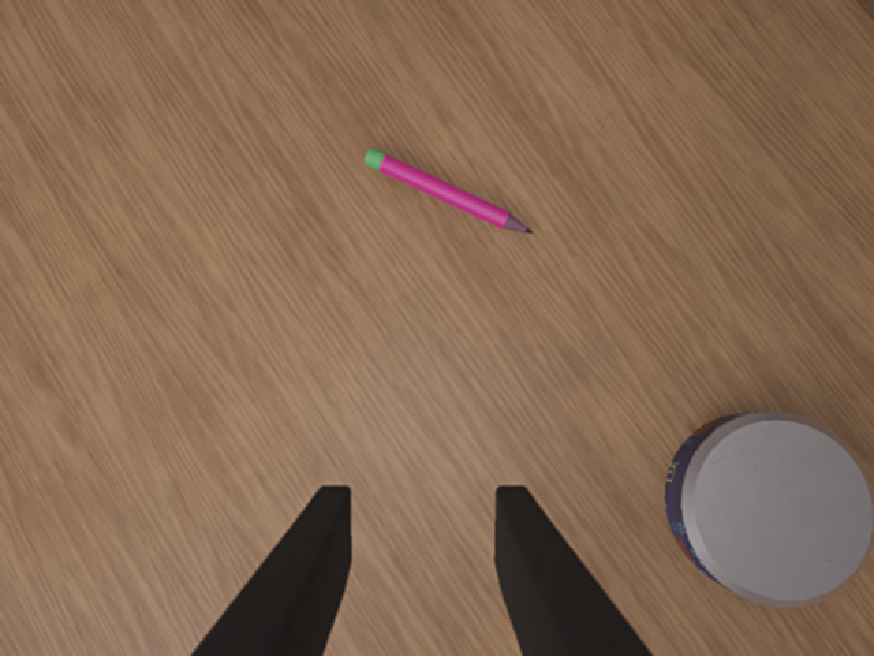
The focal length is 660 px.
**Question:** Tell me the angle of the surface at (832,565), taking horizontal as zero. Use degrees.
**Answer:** About 0°.

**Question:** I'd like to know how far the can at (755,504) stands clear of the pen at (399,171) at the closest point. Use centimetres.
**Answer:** About 12.8 cm.

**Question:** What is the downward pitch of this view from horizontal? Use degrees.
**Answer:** About 81°.

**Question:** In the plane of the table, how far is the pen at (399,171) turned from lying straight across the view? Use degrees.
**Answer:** About 27°.

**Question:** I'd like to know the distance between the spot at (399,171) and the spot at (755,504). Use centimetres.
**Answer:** About 23.4 cm.

